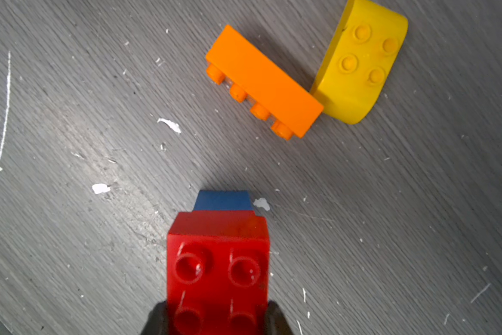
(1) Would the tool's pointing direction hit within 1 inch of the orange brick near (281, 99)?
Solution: No.
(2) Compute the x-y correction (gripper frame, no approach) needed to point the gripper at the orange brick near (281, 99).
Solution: 3.0 centimeters to the right, 4.5 centimeters up.
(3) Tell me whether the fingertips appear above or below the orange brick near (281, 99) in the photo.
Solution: Below.
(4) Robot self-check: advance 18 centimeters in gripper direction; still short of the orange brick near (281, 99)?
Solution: No.
